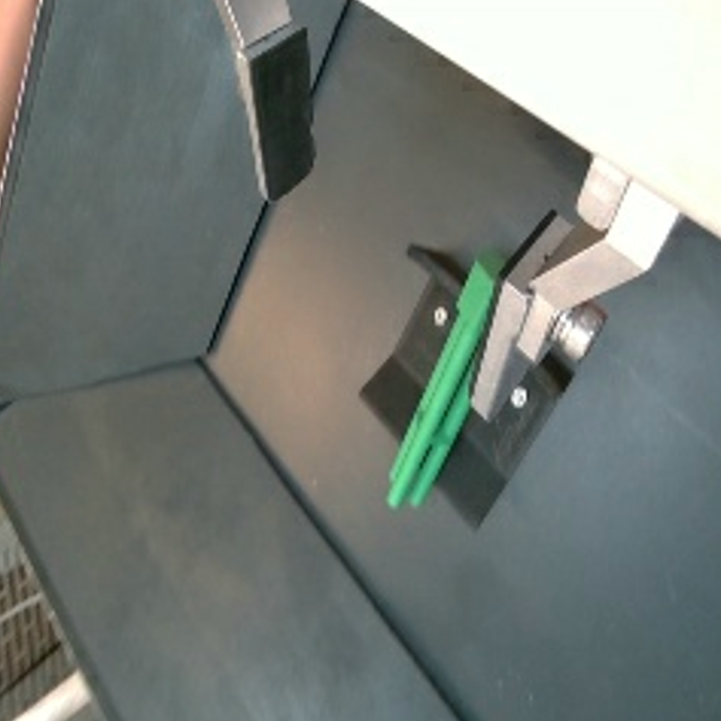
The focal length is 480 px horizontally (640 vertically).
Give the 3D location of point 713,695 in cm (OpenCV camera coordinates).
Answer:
(23.4, 16.6, 31.5)

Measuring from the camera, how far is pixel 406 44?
386 mm

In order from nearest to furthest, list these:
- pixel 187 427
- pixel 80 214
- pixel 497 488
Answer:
pixel 497 488 < pixel 80 214 < pixel 187 427

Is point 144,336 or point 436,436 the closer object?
point 436,436

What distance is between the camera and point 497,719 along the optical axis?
15.21 inches

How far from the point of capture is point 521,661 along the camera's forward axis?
374 mm

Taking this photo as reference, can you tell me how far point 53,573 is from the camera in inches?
16.96

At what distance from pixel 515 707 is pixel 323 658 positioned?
15.9cm

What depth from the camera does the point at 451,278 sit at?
321mm

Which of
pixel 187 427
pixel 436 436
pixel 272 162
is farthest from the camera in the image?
pixel 187 427

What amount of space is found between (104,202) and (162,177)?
0.057 meters

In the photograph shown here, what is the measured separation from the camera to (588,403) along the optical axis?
0.339m

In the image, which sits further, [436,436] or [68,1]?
[68,1]

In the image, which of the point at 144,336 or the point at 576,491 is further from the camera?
the point at 144,336

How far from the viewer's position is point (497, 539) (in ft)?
1.238

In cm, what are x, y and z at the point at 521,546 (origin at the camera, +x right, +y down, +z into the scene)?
(12.5, 10.8, 36.8)

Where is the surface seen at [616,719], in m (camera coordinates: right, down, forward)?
(0.186, 0.196, 0.344)

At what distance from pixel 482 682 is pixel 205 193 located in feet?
1.332

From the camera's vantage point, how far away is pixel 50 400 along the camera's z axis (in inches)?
19.60

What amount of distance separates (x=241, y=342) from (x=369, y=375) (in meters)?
0.150

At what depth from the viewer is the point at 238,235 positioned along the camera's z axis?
0.463m

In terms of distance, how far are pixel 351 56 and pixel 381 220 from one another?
0.112m

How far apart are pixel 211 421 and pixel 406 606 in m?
0.237
